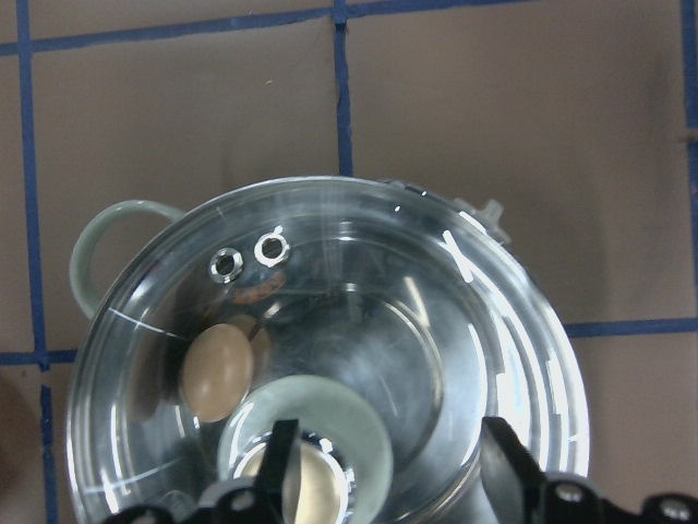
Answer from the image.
**Question:** Horizontal alignment with the egg at x=219, y=360 requires moving which way, left or right?
**Answer:** From what I can see, left.

**Question:** What distance lies between the lid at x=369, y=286 and the tips of the gripper (millimetres)?
**Answer:** The gap is 150 mm.

**Question:** Advance the TCP 300 mm along its approach direction: would it remain short of the egg at x=219, y=360?
**Answer:** Nope.

